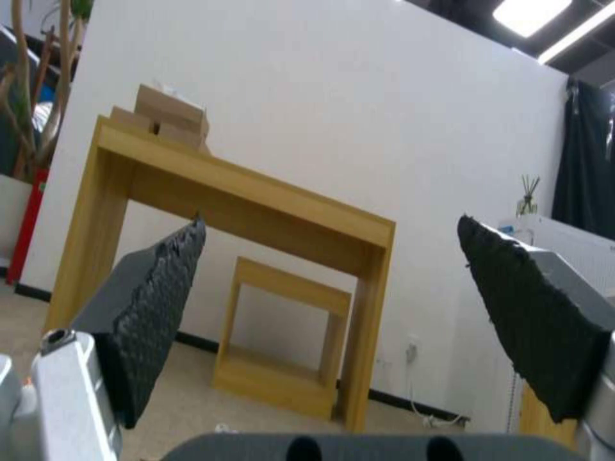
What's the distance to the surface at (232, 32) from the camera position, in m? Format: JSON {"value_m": 1.977}
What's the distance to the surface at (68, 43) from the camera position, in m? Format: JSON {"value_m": 2.020}
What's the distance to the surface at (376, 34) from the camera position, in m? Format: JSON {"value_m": 2.112}
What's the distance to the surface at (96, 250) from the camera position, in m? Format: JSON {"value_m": 1.397}
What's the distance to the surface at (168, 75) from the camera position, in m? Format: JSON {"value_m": 1.910}
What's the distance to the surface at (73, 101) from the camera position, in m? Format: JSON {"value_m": 1.822}
